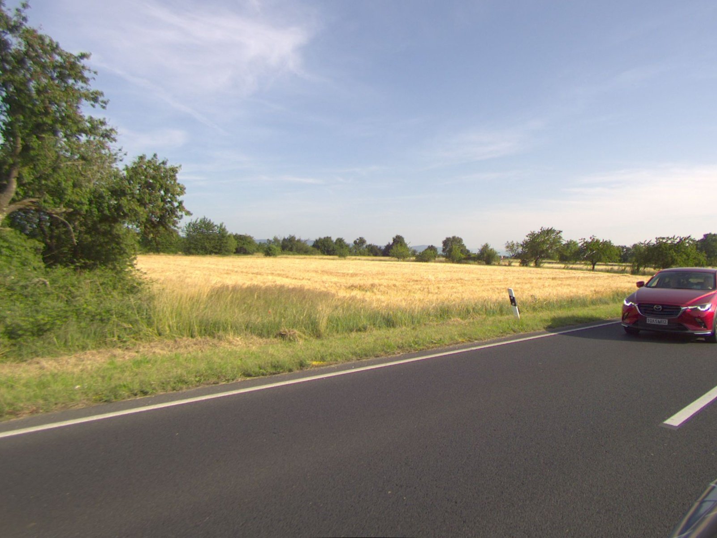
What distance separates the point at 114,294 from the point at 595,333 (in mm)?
11474

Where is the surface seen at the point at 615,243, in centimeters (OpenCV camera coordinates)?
(3702, -350, 6323)

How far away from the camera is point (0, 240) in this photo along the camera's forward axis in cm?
1465

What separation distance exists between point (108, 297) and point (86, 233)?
442 inches

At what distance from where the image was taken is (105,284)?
39.7 feet

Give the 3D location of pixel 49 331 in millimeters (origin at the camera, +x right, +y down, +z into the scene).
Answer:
(-5571, 1088, 8143)

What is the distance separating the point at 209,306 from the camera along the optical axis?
416 inches

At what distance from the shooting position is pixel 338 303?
14.0m

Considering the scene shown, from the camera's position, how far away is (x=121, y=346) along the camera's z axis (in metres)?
8.64

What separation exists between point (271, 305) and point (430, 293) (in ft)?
30.3

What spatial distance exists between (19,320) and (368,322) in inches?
284

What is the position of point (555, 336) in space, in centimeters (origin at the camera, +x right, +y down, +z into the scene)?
(422, 139, 944)

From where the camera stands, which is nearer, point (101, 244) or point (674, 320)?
point (674, 320)

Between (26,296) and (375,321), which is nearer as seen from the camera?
(26,296)

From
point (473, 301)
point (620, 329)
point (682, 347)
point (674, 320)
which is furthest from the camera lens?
point (473, 301)

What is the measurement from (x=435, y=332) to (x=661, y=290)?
500cm

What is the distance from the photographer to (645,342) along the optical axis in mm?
8928

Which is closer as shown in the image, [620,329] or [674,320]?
[674,320]

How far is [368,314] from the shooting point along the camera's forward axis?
1235 cm

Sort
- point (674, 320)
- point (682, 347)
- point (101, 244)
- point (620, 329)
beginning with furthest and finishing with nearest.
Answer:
point (101, 244) → point (620, 329) → point (674, 320) → point (682, 347)

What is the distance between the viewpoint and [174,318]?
9.84m

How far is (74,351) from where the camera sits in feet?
27.0

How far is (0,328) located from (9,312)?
2.05 ft
